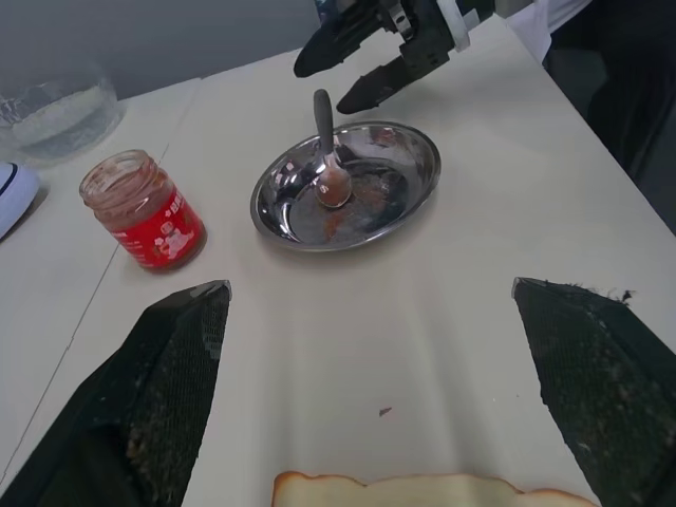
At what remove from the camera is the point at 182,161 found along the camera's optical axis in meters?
0.458

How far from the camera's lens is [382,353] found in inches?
9.20

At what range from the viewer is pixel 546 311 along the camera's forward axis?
0.282 feet

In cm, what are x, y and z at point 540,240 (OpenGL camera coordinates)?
(12.5, 0.9, -25.6)

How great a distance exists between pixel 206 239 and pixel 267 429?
6.92 inches

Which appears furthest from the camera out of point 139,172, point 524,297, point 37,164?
point 37,164

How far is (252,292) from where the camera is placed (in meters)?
0.293

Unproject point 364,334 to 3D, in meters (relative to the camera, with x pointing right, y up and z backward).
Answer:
(0.016, -0.046, -0.245)

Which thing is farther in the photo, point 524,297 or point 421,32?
point 421,32

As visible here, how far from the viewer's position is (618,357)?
0.065 m

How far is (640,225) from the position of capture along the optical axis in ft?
0.803

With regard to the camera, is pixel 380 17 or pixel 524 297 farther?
pixel 380 17

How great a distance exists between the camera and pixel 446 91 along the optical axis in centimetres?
39.4

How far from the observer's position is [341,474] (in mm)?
195

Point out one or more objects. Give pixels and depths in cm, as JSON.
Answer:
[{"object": "spoon", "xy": [326, 146], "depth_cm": 32.9}, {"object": "metal dish", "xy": [400, 200], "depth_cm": 30.2}]

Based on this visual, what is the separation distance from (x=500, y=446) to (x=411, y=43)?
0.270 meters

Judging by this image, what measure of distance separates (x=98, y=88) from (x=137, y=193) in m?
0.447

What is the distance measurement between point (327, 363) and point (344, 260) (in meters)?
0.077
